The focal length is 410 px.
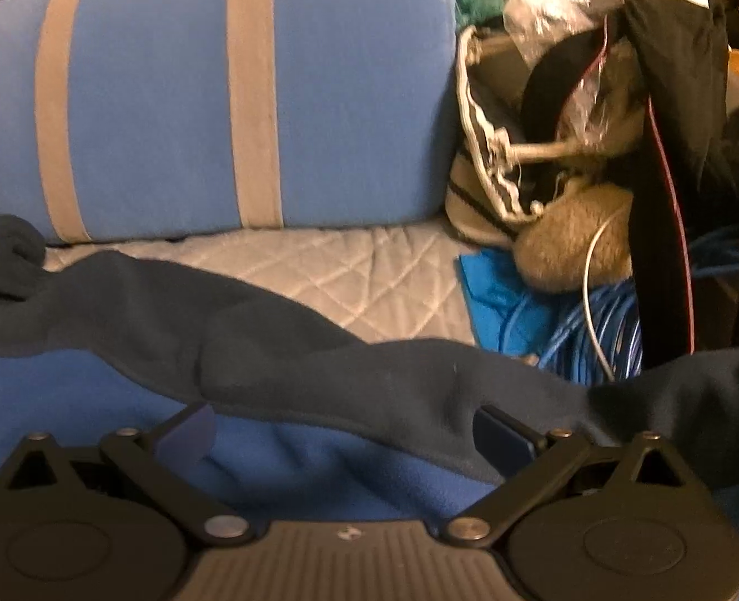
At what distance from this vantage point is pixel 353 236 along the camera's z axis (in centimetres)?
40.5

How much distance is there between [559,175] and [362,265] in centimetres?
19.4

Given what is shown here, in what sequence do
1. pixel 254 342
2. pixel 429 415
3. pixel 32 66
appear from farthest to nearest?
pixel 32 66 → pixel 254 342 → pixel 429 415

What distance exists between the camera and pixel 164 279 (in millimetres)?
300

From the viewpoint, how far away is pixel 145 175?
0.350m

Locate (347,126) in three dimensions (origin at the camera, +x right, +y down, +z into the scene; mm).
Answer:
(-18, -154, 349)

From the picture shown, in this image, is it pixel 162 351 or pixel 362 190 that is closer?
pixel 162 351

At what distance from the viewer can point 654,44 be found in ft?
0.777

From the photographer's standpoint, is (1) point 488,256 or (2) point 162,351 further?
(1) point 488,256

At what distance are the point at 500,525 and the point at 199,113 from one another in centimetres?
38.3

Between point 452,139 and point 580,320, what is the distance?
0.665 ft

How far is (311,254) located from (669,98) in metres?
0.337

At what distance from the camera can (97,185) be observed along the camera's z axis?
34.7cm

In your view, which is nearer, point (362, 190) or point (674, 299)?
point (674, 299)

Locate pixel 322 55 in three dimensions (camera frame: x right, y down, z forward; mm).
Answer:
(-38, -212, 317)

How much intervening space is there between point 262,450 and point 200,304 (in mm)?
130

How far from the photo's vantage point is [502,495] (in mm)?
66

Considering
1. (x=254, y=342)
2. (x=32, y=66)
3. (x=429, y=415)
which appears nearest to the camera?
(x=429, y=415)

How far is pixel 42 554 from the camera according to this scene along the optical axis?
37 mm

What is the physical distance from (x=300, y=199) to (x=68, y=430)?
0.280m

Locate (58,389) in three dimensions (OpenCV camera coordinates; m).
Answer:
(-0.222, 0.063, 0.234)

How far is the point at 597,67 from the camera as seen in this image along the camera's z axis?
0.274 meters

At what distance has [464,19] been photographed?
35.4 cm
